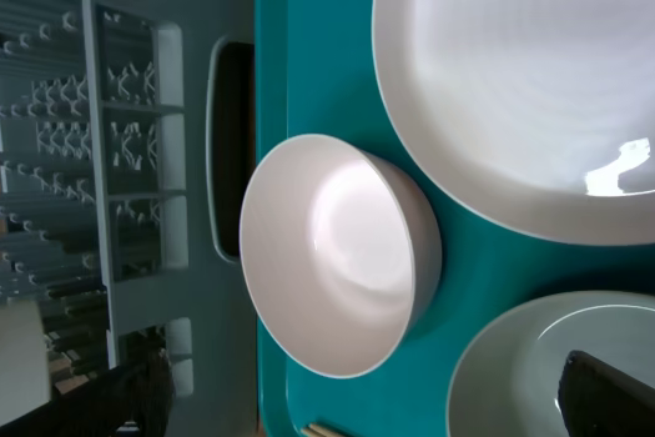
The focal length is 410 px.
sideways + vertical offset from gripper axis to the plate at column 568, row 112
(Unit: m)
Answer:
0.082 m to the right, 0.044 m up
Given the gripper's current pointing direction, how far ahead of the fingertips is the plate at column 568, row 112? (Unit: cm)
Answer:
9.6 cm
